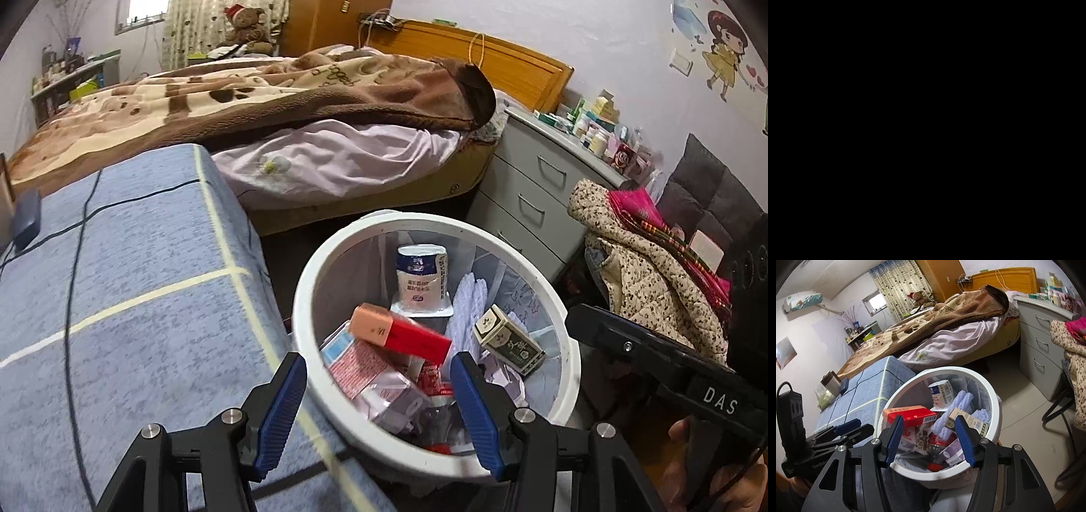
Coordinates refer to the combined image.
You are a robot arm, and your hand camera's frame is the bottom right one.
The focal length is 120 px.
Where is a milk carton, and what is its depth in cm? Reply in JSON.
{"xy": [942, 393], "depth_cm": 25.7}
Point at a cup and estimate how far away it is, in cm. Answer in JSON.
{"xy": [831, 382], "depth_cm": 47.7}
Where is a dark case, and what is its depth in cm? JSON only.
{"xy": [843, 384], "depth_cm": 52.6}
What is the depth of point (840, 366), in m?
1.765
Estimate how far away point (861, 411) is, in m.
0.311
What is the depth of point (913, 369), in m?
0.624
